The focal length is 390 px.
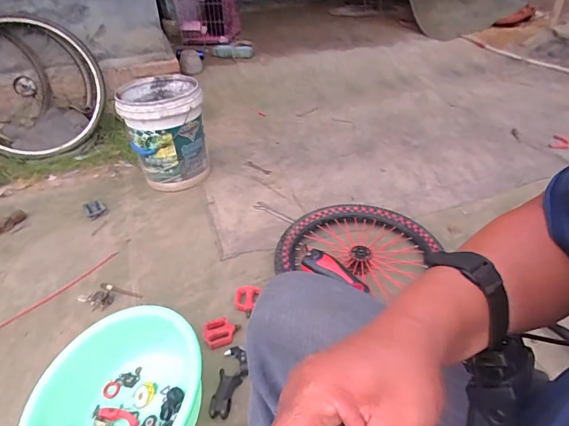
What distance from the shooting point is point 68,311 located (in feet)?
3.519

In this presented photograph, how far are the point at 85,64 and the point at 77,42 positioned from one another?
101 mm

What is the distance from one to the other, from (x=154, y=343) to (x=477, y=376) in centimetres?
72.4

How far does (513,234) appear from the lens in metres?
0.310

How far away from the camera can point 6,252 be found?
50.63 inches

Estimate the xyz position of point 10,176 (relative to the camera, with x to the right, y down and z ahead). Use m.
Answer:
(-1.150, -0.152, 1.672)

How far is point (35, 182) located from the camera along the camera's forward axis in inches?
64.33

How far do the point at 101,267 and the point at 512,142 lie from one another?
1607 mm

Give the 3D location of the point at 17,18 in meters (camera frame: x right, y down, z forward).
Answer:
(-1.128, -0.822, 1.679)

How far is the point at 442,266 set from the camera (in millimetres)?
287

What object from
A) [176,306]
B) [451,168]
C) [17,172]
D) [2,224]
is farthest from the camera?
[17,172]

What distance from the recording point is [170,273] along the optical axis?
3.898ft

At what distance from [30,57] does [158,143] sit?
0.995m

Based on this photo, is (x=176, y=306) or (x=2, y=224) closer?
(x=176, y=306)

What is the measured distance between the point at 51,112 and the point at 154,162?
0.764m

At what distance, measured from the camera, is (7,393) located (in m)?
0.882

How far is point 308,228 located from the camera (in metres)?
1.239

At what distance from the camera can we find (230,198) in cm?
151.7

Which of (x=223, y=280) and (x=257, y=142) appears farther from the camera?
(x=257, y=142)

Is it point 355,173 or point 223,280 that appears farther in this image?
point 355,173

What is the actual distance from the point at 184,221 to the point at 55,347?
538 millimetres

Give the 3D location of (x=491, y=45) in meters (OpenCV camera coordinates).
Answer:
(1.230, -0.996, 2.294)

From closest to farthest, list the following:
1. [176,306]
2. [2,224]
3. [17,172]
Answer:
[176,306] → [2,224] → [17,172]
